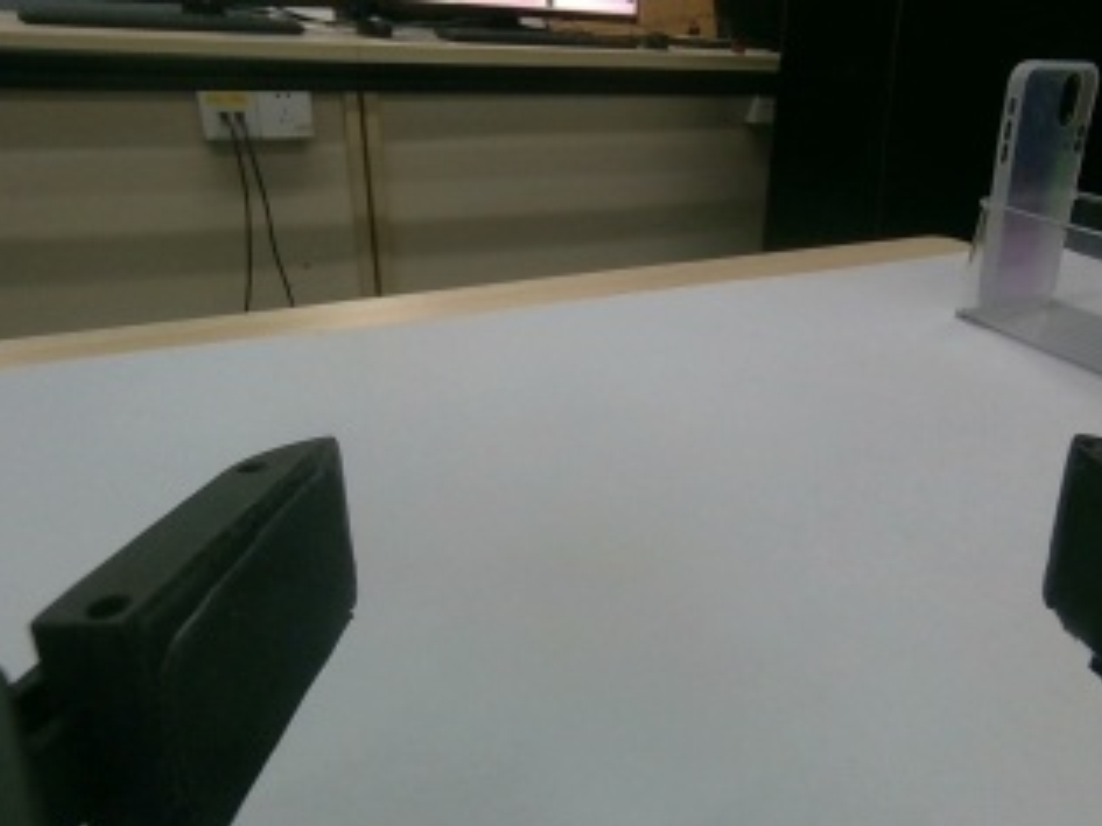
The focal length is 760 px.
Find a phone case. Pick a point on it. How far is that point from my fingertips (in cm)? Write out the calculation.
Where the fingertips would meet: at (693, 463), depth ≈ 11.2 cm
Phone case: at (1051, 85), depth ≈ 42.2 cm
Forward = object depth - fingertip depth = 42.2 - 11.2 = 31.0 cm
Right of the fingertips ≈ 23.1 cm
Down from the fingertips ≈ -19.4 cm
Total distance = sqrt(forward^2 + right^2 + down^2) = sqrt(31.0^2 + 23.1^2 + (-19.4)^2) = 43.3 cm
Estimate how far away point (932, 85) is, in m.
1.276
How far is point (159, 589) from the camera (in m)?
0.061
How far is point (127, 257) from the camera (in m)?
1.226
